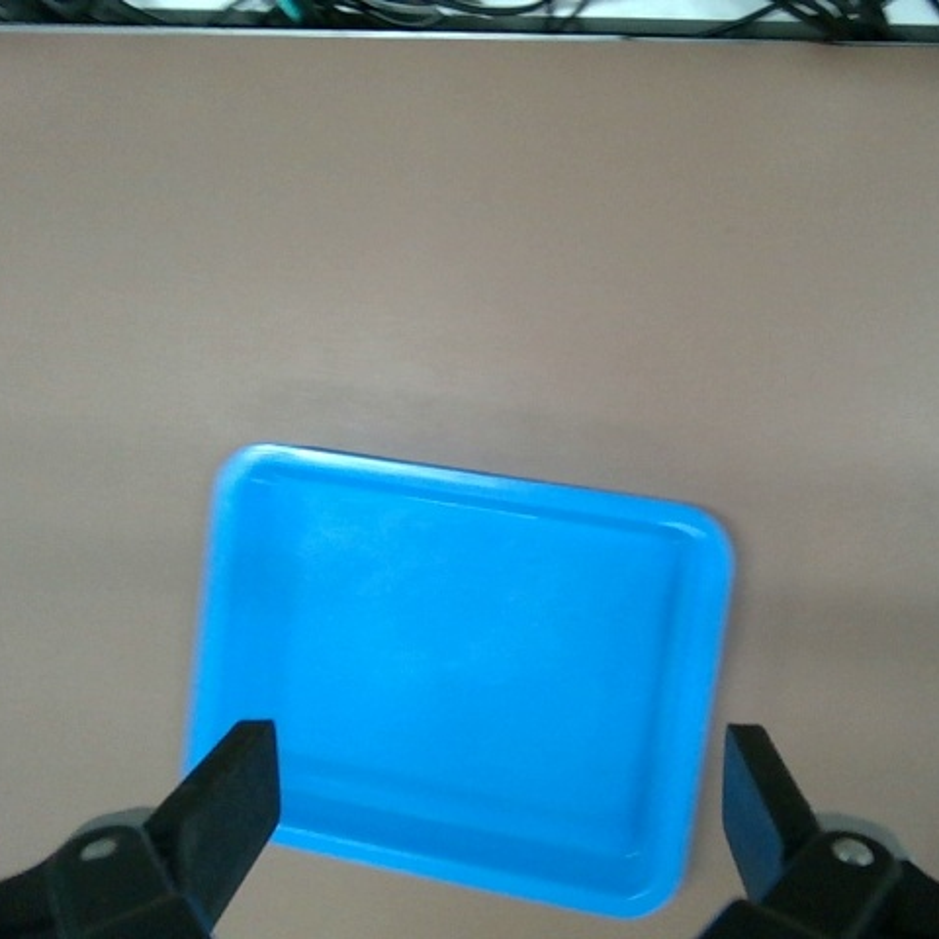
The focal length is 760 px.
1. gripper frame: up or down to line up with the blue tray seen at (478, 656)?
down
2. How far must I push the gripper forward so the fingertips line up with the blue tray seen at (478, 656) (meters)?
0.335 meters
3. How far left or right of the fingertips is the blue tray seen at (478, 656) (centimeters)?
3.7 centimeters to the left
